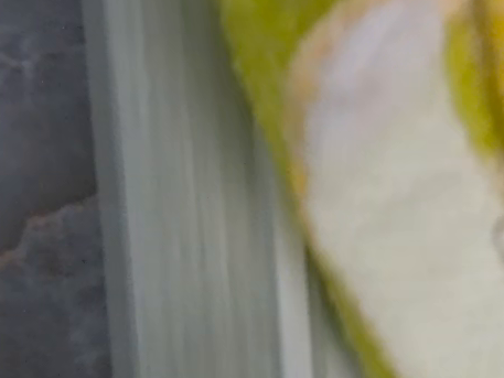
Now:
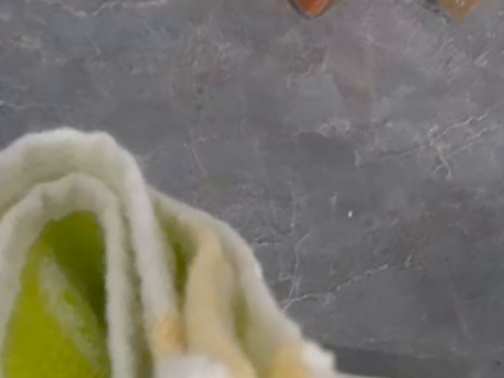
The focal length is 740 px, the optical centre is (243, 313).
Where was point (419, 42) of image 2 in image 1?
out of view
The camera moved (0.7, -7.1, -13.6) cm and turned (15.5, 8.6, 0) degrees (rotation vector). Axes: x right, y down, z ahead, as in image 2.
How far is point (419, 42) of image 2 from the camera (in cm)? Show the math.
Same point in image 1: out of view, so can't triangulate
Depth ≈ 32.6 cm
